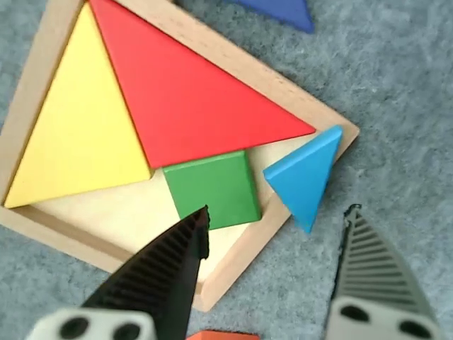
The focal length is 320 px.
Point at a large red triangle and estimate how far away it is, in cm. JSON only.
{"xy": [184, 92], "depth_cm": 11.9}
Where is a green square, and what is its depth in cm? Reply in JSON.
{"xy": [212, 188], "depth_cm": 13.6}
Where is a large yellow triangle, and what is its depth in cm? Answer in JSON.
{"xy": [82, 128], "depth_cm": 12.5}
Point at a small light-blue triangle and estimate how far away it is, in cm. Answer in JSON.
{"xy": [304, 174], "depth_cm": 12.3}
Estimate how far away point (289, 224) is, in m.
0.155
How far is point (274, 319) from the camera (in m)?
0.182
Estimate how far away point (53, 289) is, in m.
0.174
